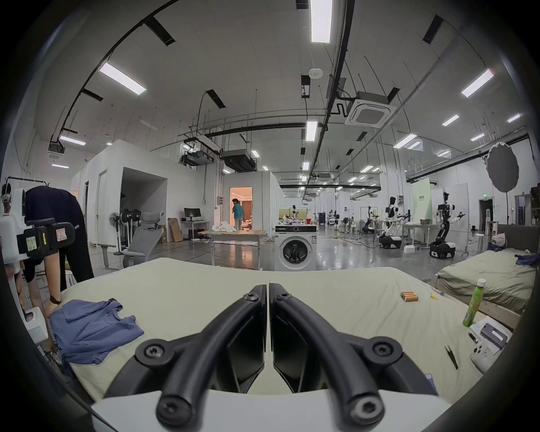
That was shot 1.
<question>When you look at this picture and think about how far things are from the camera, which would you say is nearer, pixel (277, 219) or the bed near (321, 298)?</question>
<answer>bed near (321, 298)</answer>
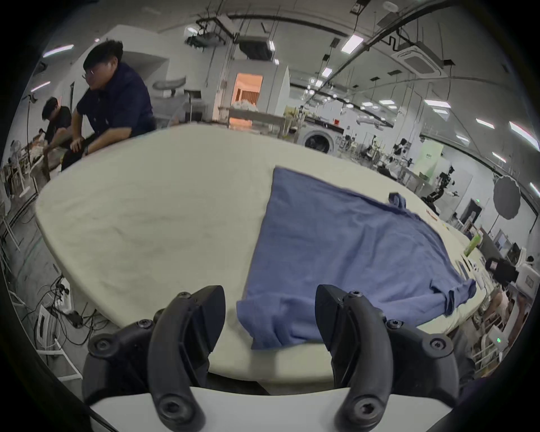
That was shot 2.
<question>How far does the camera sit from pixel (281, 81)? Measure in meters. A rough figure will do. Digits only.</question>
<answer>4.9</answer>
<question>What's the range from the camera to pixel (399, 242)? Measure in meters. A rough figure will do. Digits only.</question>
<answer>0.3</answer>
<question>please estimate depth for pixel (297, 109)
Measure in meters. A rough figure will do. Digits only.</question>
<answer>6.3</answer>
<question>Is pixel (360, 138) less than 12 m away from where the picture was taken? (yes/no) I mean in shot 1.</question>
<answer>Yes.</answer>
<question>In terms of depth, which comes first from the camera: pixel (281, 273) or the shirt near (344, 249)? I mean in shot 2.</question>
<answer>pixel (281, 273)</answer>
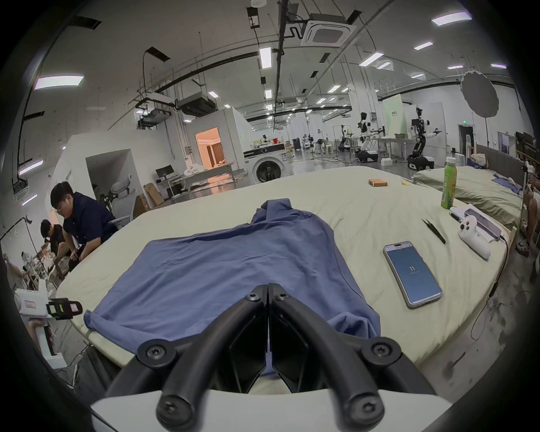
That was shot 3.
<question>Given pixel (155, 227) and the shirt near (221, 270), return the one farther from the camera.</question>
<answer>pixel (155, 227)</answer>
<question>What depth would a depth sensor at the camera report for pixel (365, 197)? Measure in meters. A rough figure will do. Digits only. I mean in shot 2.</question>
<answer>0.5</answer>
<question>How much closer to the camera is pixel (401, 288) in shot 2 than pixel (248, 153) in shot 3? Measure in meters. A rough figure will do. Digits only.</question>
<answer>1.9</answer>
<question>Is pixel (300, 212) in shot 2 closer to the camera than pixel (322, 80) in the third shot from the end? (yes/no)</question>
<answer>Yes.</answer>
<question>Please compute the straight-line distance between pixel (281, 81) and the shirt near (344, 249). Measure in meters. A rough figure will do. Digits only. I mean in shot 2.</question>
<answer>7.2</answer>
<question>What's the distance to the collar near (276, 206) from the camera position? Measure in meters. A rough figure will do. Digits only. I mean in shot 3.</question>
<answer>0.5</answer>
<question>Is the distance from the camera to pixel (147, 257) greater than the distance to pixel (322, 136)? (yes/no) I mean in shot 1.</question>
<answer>No.</answer>
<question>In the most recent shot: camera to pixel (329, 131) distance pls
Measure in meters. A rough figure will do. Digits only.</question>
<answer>7.1</answer>
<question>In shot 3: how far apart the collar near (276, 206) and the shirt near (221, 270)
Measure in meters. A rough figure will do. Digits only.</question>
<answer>0.3</answer>
